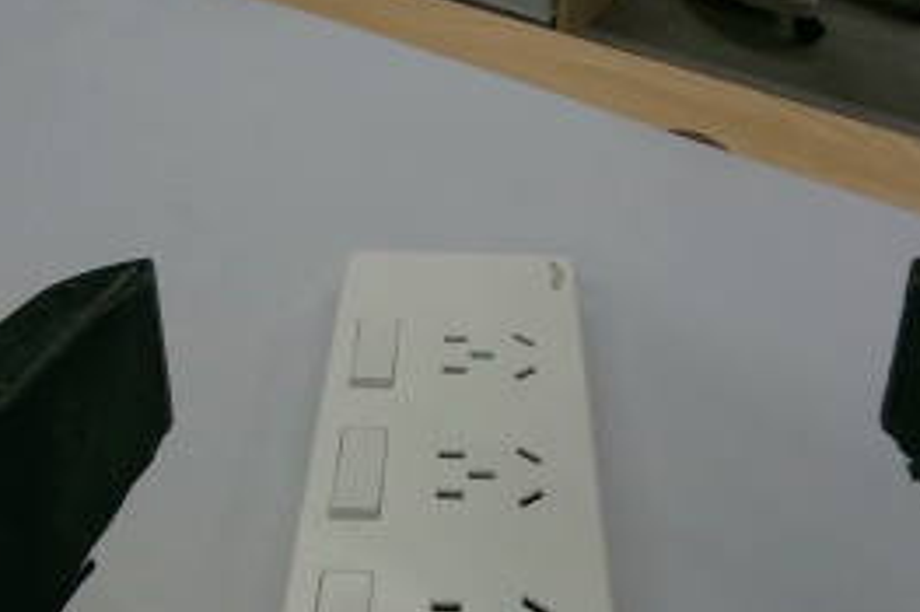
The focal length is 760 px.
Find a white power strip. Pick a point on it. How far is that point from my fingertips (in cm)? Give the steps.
Where the fingertips would meet: pixel (517, 278), depth ≈ 11.2 cm
White power strip: pixel (449, 557), depth ≈ 20.3 cm
Ahead = object depth − fingertip depth = 20.3 − 11.2 = 9.1 cm
Right of the fingertips ≈ -1.1 cm
Down from the fingertips ≈ 8.0 cm
Distance = √(ahead² + right² + down²) = √(9.1² + (-1.1)² + 8.0²) = 12.2 cm
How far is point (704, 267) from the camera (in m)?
0.319
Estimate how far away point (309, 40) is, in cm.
45.1
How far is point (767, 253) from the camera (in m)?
0.325
